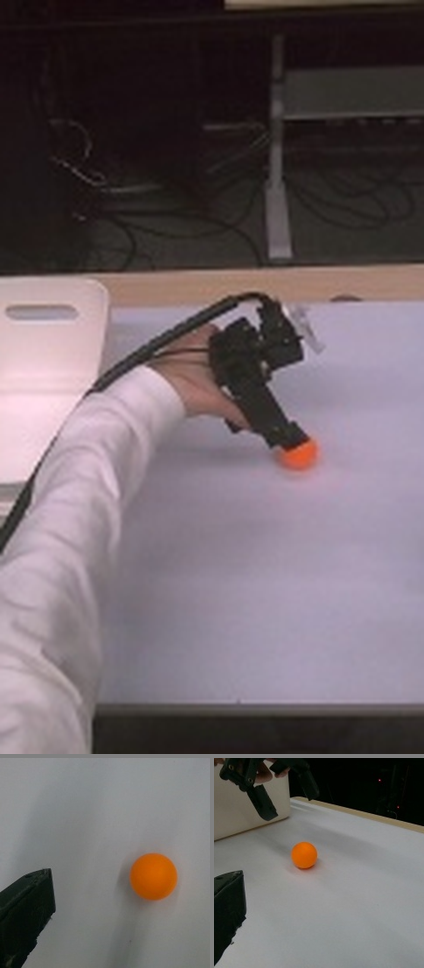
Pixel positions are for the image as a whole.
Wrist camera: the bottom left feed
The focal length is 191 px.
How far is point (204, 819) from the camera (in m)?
0.196
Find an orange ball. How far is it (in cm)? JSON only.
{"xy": [153, 876], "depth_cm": 15.0}
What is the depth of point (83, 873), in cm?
19.5
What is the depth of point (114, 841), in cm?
19.8
